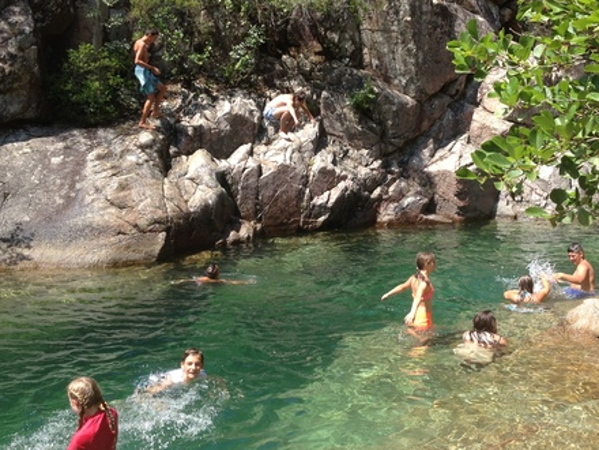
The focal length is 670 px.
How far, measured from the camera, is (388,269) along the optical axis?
14511 mm

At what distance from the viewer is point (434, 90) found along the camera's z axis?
21354mm

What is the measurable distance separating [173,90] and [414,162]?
7.72 m

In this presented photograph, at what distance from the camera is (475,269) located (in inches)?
564

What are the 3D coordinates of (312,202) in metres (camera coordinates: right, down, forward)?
(0.37, -0.63, 18.70)

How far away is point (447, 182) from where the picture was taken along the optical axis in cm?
2041

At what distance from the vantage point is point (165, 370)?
9.05m

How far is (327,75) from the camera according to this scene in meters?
21.2

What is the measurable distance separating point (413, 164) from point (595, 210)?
17.8 metres

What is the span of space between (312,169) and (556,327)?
9.94m

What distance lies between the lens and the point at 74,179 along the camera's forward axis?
1603cm

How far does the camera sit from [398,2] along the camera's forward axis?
67.6ft

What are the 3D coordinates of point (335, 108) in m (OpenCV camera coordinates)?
(1.12, -3.61, 20.57)

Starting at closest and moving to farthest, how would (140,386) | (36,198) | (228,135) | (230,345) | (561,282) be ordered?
(140,386), (230,345), (561,282), (36,198), (228,135)

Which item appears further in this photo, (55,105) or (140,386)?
(55,105)

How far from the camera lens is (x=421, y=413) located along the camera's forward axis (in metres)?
7.47

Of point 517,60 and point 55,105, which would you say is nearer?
point 517,60

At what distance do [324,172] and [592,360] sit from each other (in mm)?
11221

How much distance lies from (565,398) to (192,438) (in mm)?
4224

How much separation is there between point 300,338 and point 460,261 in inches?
242

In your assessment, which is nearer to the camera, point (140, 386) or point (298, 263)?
point (140, 386)

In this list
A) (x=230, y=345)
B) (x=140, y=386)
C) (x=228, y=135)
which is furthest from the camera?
(x=228, y=135)

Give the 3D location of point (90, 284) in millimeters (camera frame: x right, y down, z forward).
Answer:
(-4120, 1167, 13399)
